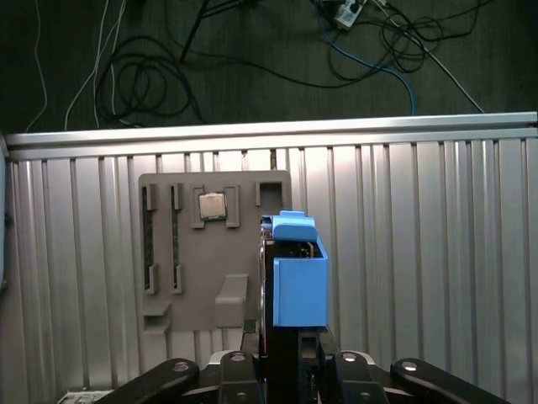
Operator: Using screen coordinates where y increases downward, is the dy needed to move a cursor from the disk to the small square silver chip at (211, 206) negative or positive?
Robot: negative
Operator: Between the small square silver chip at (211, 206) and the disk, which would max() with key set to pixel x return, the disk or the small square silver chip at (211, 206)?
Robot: the disk
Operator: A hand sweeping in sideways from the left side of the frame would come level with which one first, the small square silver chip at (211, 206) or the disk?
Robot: the small square silver chip
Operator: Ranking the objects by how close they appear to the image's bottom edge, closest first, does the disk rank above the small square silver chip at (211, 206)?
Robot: yes
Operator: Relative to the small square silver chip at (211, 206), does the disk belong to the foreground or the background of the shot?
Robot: the foreground
